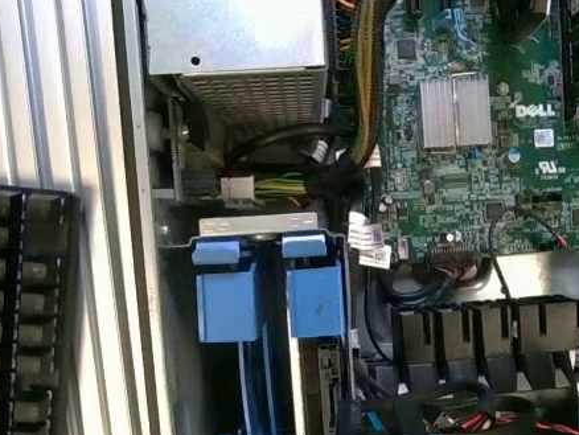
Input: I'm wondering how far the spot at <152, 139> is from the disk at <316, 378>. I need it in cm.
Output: 11
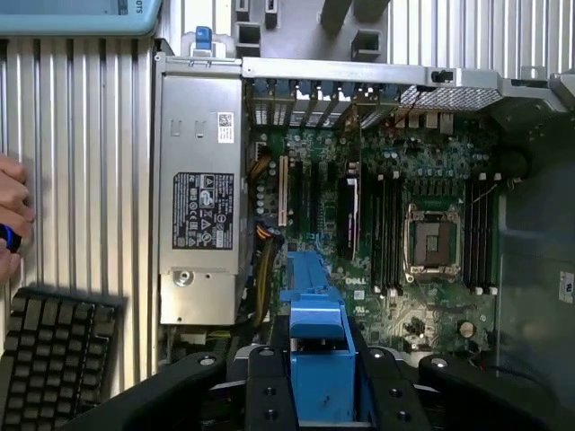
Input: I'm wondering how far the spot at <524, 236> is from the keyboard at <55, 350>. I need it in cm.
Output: 58
